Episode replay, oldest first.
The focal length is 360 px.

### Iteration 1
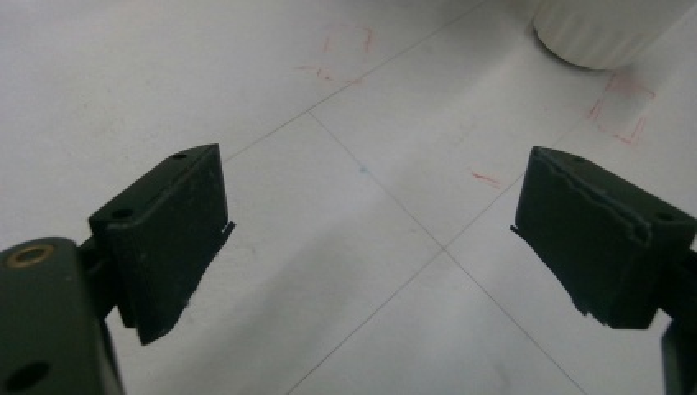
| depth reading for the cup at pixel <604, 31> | 17.2cm. |
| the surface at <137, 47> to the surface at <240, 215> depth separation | 3.8cm. |
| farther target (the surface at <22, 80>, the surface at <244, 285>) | The surface at <22, 80>. |
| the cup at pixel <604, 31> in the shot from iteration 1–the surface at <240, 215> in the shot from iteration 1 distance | 19.3cm. |

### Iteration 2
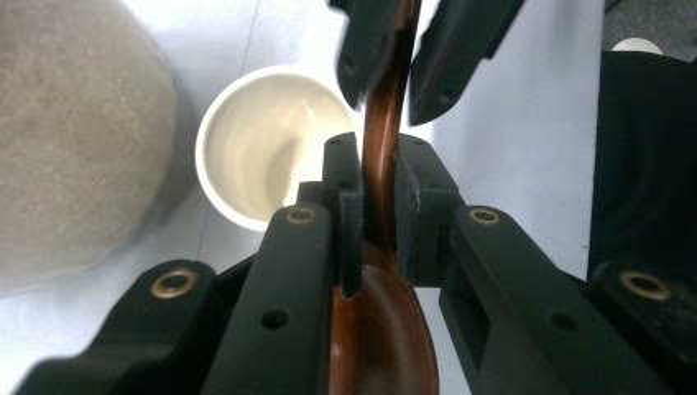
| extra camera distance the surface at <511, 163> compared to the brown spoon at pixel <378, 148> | 10.0cm. |
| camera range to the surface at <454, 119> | 19.6cm. |

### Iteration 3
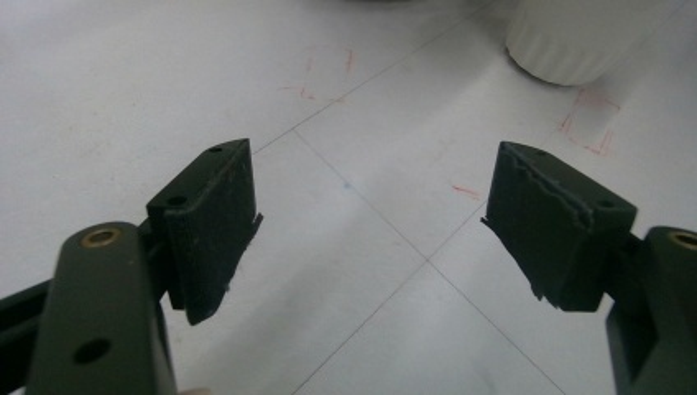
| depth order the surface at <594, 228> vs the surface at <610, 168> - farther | The surface at <610, 168>. |
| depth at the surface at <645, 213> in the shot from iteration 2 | 25.4cm. |
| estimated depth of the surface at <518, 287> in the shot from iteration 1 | 14.2cm. |
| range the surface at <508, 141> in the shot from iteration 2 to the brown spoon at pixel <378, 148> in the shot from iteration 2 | 13.1cm. |
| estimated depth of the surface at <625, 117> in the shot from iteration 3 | 20.2cm. |
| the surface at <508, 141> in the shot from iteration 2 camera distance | 19.1cm. |
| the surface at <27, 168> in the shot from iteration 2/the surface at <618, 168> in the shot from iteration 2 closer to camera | The surface at <27, 168> in the shot from iteration 2. |
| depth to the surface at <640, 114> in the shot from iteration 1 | 18.6cm. |
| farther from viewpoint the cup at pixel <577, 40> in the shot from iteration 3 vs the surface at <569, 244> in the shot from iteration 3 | The cup at pixel <577, 40> in the shot from iteration 3. |
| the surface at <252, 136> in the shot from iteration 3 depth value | 17.6cm. |
